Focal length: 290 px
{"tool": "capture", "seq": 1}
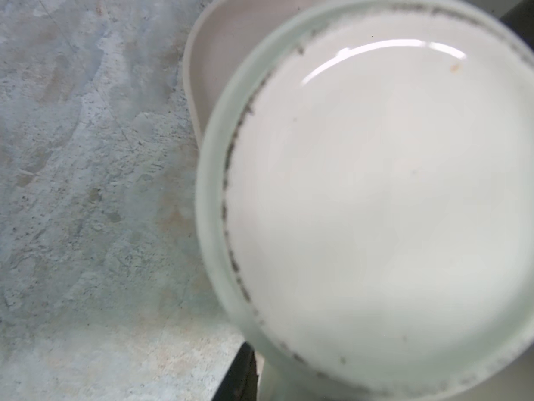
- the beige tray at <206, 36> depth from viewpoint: 127 millimetres
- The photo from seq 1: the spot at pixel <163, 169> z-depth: 144 millimetres
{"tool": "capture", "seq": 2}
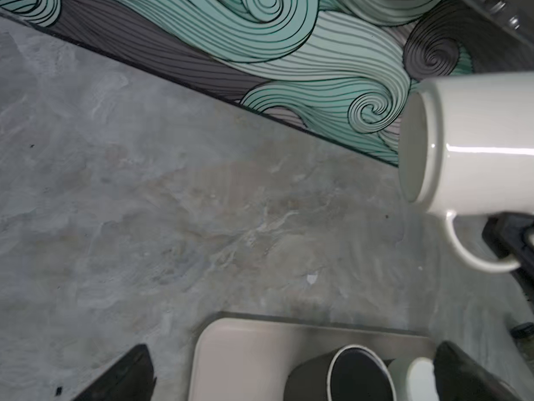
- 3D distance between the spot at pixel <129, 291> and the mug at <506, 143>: 365 millimetres
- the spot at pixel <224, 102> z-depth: 573 millimetres
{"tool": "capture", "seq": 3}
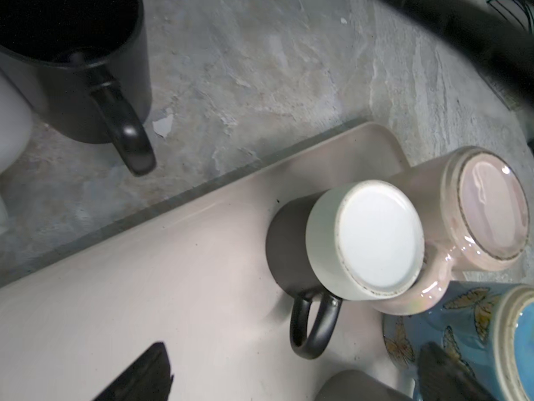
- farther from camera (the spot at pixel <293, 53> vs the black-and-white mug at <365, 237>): the spot at pixel <293, 53>
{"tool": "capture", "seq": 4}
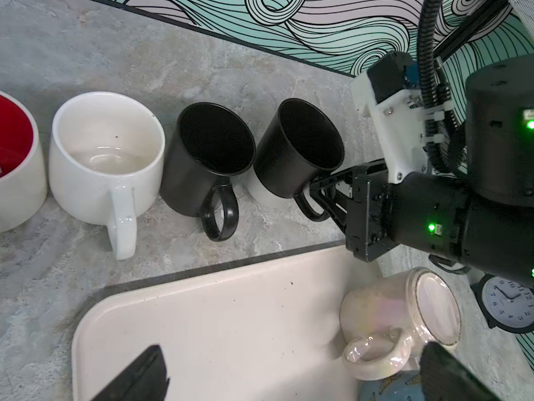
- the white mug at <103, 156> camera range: 330 millimetres
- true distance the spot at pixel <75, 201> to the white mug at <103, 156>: 84 millimetres
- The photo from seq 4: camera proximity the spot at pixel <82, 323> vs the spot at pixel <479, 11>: the spot at pixel <82, 323>
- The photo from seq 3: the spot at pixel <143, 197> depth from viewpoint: 238 millimetres
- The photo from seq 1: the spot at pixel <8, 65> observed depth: 147 millimetres
